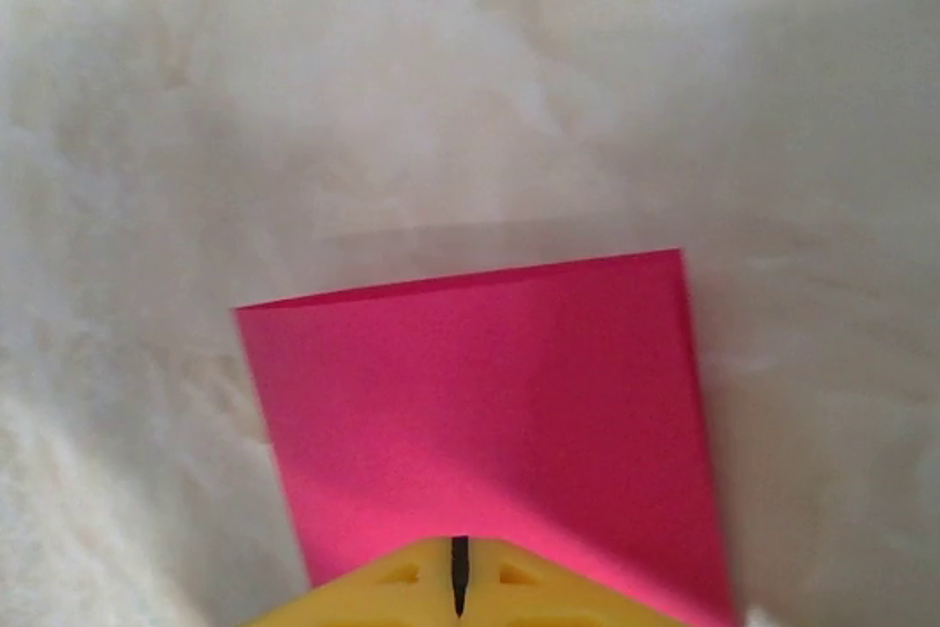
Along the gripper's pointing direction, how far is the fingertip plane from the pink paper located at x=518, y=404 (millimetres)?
About 18 millimetres
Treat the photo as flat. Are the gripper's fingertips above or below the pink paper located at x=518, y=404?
Below
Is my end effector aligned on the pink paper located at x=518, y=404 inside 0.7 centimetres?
No
